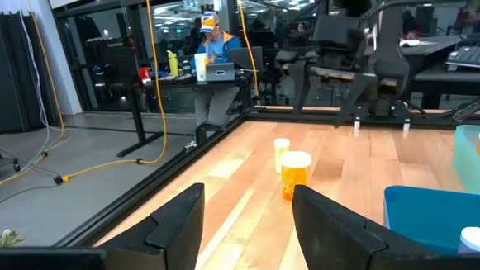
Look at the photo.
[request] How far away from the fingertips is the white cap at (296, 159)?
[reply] 29.5cm
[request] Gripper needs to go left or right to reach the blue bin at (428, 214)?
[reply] right
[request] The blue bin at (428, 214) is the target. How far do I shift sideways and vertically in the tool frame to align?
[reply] right: 21.3cm, down: 11.0cm
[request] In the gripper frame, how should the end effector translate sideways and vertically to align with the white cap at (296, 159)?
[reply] right: 9.0cm, down: 8.9cm
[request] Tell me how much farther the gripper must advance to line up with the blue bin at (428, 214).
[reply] 15.6cm
